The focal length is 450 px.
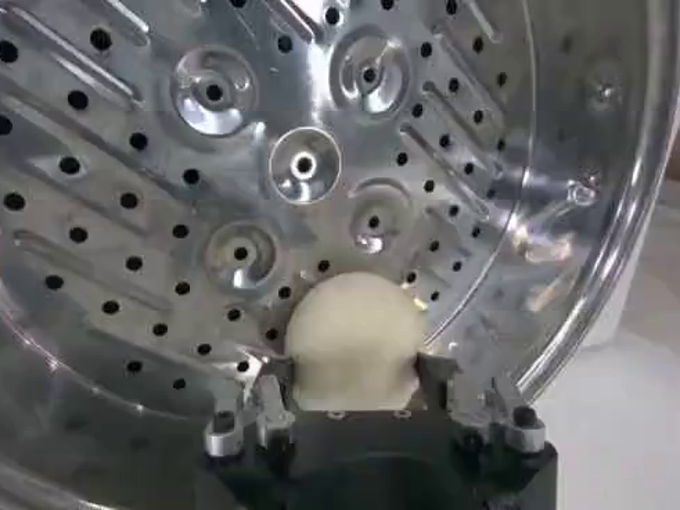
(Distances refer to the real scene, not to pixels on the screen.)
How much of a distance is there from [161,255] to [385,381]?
0.113m

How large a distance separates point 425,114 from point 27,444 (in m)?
0.216

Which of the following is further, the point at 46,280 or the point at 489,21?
the point at 489,21

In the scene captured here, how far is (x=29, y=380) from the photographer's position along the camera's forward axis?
6.69 inches

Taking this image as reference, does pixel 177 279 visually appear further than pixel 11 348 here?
Yes

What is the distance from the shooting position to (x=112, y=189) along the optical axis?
0.577ft

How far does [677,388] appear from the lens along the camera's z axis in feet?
1.877

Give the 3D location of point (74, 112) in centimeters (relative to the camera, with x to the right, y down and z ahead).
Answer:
(-9.6, -5.1, 16.2)

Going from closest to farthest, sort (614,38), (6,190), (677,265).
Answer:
1. (6,190)
2. (614,38)
3. (677,265)

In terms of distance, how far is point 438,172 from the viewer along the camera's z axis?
0.794 feet

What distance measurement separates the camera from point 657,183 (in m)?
0.208

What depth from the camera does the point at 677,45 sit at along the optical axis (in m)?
0.182

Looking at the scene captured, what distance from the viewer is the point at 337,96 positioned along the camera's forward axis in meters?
0.204

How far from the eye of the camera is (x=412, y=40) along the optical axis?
21.1cm

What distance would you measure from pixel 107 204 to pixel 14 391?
7.7 cm

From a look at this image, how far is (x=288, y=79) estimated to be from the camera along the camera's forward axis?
0.192 m

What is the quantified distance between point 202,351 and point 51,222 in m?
0.088

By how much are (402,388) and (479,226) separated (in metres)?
0.115

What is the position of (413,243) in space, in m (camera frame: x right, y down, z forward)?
(0.040, -0.006, 0.250)

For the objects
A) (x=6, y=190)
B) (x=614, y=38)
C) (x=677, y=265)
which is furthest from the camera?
(x=677, y=265)

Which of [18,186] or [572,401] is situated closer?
[18,186]

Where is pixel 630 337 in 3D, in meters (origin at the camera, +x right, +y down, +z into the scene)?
(0.441, 0.125, 0.679)

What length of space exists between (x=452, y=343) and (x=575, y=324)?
0.070 metres
